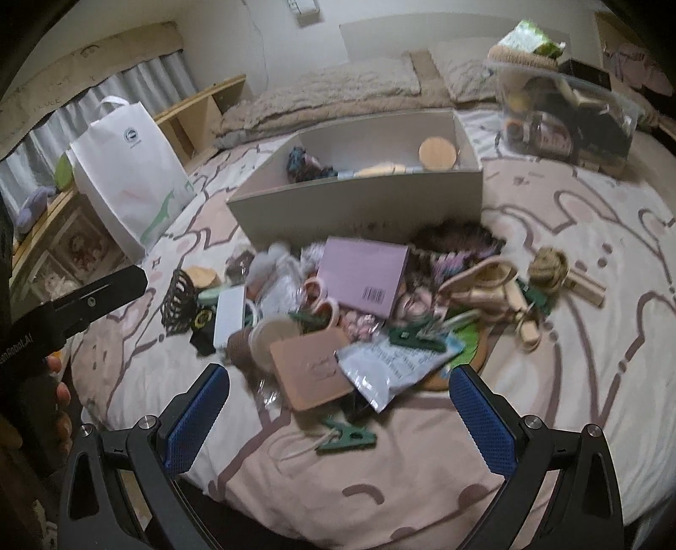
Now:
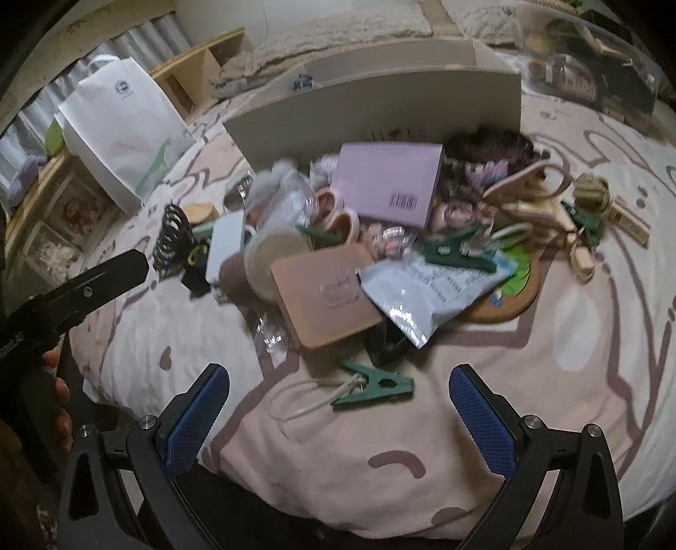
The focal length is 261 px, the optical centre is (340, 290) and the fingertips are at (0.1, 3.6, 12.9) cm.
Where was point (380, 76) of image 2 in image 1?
[361, 178]
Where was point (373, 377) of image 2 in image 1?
[345, 431]
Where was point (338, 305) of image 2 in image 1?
[320, 378]
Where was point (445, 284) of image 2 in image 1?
[402, 364]
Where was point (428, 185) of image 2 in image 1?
[393, 282]
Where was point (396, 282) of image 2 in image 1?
[365, 361]
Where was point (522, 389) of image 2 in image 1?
[462, 441]
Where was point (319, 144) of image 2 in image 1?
[308, 229]
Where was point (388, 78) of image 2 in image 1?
[367, 180]
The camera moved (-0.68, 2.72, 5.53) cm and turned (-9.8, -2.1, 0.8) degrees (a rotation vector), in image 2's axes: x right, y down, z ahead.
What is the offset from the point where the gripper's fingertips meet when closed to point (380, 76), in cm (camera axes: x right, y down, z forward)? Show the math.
In image 1: (361, 178)
Lens distortion: too large to triangulate
Estimated depth ≈ 15.7 cm
Right of the camera ≈ 3.2 cm
Down from the camera ≈ -17.4 cm
From the fingertips = (right, down, depth) - fingertips = (3.2, -17.4, 15.7) - (0.1, 3.6, 12.9) = (3.1, -21.0, 2.8) cm
Would the fingertips close on that exact spot? no
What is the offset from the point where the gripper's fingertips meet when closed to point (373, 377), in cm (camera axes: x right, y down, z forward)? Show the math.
In image 1: (345, 431)
Lens distortion: noticeable, but triangulation still works here
Without the rotation = (345, 431) rotated by (9.8, 2.1, -0.8) degrees = (355, 378)
Parallax in x = 355 - 373 = -18 px
Pixels from centre = 355 - 340 = 15 px
Depth = (focal length × move right - pixels from centre × move ahead) / parallax = (261 × (-0.68) - 15 × 5.53) / (-18) = (-177.48 - 82.95) / (-18) = -260.43 / (-18) = 14.5 cm
Right of the camera ≈ 1.9 cm
Down from the camera ≈ 5.0 cm
From the fingertips = (right, down, depth) - fingertips = (1.9, 5.0, 14.5) - (0.1, 3.6, 12.9) = (1.8, 1.4, 1.6) cm
Would the fingertips close on that exact spot? maybe
